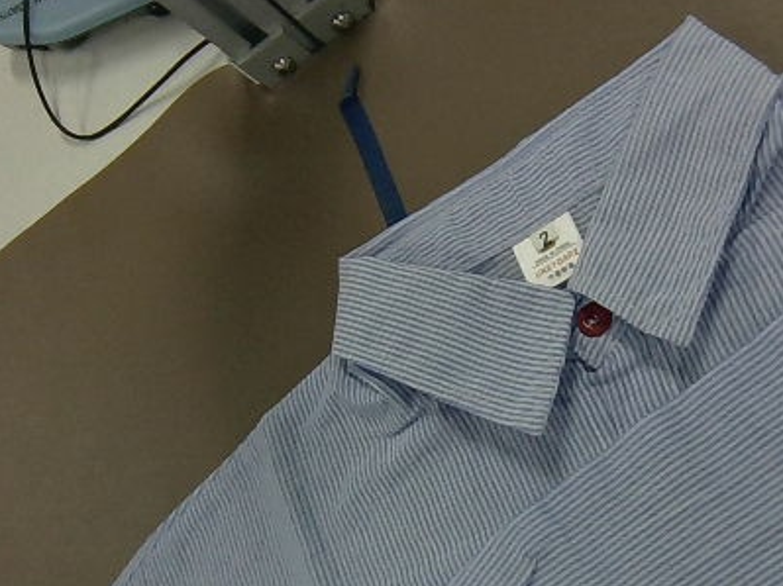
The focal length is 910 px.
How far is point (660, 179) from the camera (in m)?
0.322
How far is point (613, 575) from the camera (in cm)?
31.3
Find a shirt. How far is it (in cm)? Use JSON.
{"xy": [719, 183], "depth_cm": 31.2}
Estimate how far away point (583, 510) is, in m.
0.320
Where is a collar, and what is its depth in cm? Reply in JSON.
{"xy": [658, 149], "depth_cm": 32.1}
